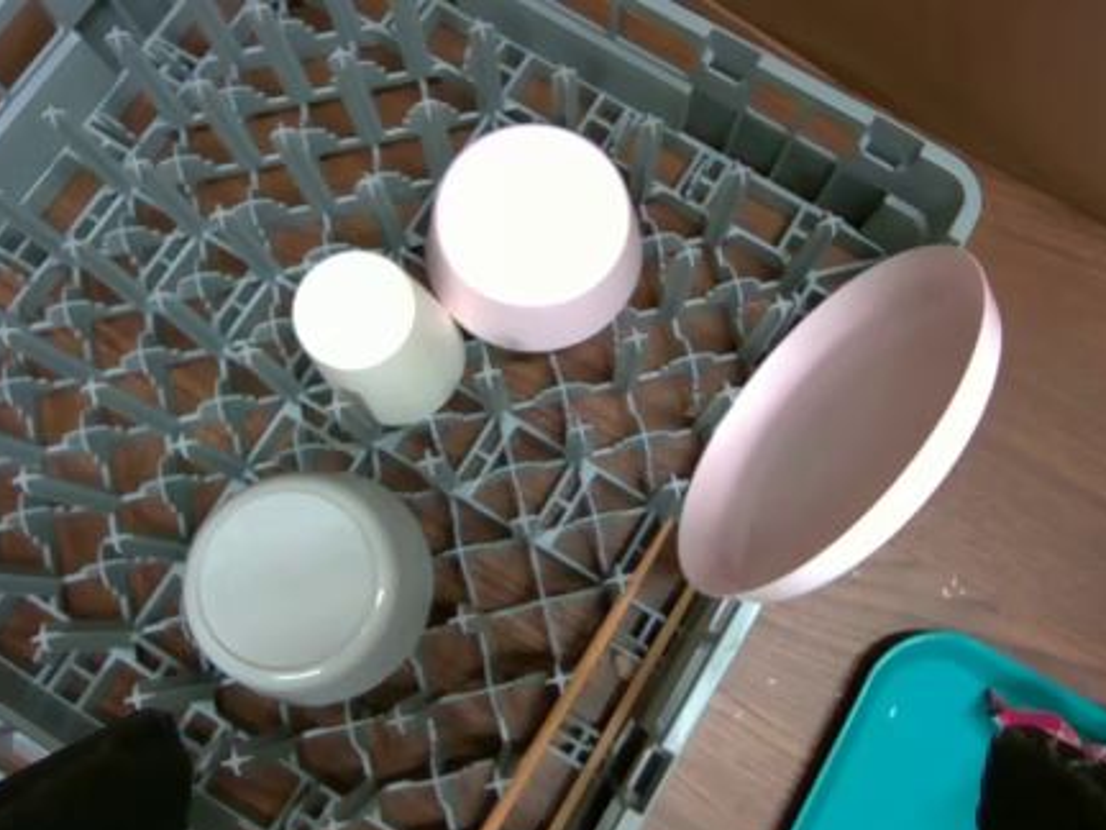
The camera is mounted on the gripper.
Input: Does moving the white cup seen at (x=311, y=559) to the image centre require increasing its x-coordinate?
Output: yes
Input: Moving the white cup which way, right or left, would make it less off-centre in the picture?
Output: right
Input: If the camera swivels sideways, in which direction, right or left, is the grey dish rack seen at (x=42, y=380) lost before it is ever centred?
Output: right
